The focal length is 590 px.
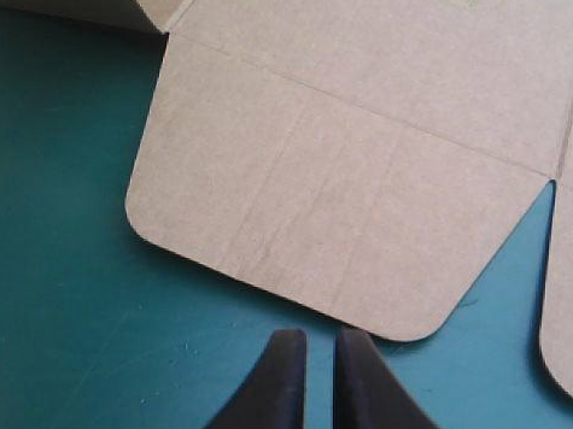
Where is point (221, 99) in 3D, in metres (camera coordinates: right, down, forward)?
(-0.026, -0.047, 0.242)

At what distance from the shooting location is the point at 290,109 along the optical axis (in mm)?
241

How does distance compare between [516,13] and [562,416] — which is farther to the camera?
[516,13]

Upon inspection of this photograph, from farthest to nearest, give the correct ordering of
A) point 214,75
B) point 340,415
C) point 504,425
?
point 214,75 > point 504,425 > point 340,415

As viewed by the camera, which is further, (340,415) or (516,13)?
(516,13)

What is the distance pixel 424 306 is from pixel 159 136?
0.118 metres

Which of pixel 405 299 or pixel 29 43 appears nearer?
pixel 405 299

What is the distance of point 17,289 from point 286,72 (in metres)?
0.132

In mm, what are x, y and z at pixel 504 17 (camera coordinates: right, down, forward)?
(100, -91, 272)

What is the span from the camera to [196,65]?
25.1 cm

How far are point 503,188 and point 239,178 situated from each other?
0.329 ft

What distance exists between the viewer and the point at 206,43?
0.257 m

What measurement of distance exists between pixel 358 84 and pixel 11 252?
0.148m

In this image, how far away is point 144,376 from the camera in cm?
19.6

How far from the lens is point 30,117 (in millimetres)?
250

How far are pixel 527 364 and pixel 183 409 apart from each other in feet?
0.369

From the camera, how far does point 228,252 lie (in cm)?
20.8

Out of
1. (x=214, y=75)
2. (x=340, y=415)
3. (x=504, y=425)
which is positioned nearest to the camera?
(x=340, y=415)

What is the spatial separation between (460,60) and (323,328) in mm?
134

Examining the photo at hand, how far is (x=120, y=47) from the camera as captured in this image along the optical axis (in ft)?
0.884

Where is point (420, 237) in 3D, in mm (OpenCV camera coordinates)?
(48, 8, 213)

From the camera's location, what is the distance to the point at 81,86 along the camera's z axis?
25.8 centimetres

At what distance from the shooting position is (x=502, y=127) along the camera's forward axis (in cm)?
23.9
